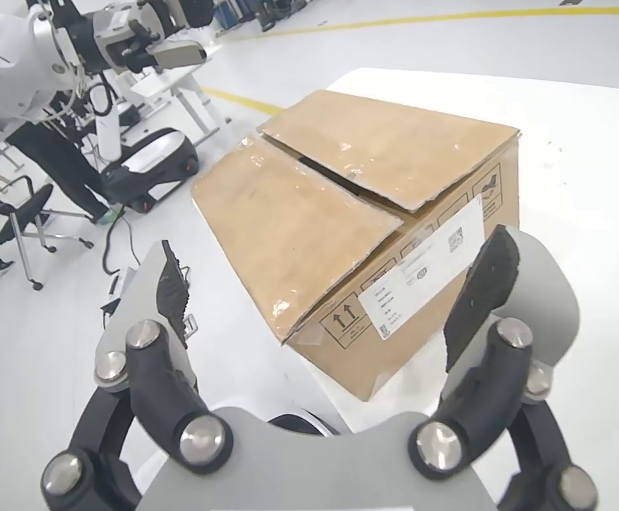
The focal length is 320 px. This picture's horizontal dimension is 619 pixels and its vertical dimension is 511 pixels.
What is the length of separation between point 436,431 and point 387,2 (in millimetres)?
3922

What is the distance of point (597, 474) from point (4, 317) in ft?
10.42

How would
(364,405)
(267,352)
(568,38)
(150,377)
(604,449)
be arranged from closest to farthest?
(150,377)
(604,449)
(364,405)
(267,352)
(568,38)

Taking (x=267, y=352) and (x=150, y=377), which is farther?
(x=267, y=352)

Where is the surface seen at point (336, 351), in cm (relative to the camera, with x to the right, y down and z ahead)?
(1.8, 7.5, 24.3)

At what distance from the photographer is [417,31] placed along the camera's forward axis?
7.194 ft

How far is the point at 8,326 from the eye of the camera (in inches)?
84.62

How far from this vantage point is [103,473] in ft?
0.22

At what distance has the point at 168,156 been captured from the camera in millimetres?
2119

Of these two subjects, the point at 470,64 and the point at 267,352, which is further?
the point at 470,64

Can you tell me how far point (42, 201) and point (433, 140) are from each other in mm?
2688

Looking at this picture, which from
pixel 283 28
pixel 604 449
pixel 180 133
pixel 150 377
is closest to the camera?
pixel 150 377

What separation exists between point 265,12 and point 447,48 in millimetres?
3693

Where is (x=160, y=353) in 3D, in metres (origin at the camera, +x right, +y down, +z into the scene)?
(-0.037, 0.024, 0.079)

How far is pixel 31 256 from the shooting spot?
2708 millimetres

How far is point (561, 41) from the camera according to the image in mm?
1408

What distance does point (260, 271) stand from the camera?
25.8 cm

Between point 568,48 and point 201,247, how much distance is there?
2.17m

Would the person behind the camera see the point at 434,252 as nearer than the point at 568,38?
Yes

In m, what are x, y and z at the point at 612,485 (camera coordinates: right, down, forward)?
(0.215, 0.166, 0.201)

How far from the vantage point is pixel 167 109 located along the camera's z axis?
11.559 ft

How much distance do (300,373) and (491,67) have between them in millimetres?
1811

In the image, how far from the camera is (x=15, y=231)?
203.6cm
